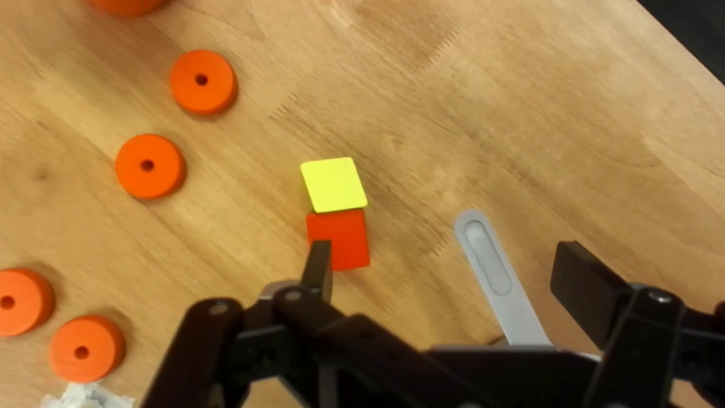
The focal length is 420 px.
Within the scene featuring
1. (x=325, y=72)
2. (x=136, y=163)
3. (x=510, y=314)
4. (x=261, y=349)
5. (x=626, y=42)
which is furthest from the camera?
(x=626, y=42)

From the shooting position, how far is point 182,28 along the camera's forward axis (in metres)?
0.248

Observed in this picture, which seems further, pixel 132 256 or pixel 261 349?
pixel 132 256

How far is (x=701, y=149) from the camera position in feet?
0.934

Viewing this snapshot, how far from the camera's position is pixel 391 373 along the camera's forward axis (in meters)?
0.080

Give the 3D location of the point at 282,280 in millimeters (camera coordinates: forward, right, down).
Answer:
(254, -50, 45)

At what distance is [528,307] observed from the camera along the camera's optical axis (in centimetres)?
21.0

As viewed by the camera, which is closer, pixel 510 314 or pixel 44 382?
pixel 510 314

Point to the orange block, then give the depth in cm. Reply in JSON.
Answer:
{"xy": [350, 240], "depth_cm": 22.9}

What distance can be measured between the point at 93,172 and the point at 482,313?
0.251 meters

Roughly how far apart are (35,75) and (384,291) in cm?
24.1

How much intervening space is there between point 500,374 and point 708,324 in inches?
2.62

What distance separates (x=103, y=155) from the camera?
0.243 metres

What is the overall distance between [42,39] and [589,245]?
35.8 cm

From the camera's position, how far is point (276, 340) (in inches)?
4.44

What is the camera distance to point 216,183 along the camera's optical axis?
0.820 feet

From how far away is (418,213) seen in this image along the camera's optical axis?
0.264 m

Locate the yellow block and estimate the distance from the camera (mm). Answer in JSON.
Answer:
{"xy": [334, 185], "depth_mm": 224}

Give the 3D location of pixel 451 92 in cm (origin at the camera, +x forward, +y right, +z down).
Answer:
(26.6, 5.6, -7.3)
